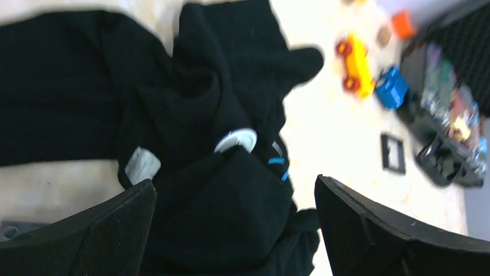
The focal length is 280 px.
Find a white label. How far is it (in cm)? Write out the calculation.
Pixel: (144, 164)
Endpoints: (131, 182), (151, 152)
Span in the image = sqrt((151 - 131)^2 + (182 - 152)^2) = 36 px
Real span ≈ 3.0 cm
Depth = focal length * real span / span in the image = 280 * 3.0 / 36 = 23.3 cm
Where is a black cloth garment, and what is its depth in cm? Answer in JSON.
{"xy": [76, 91], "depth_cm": 23.8}
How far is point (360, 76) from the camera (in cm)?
47.6
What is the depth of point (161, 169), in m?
0.240
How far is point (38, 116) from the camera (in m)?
0.222
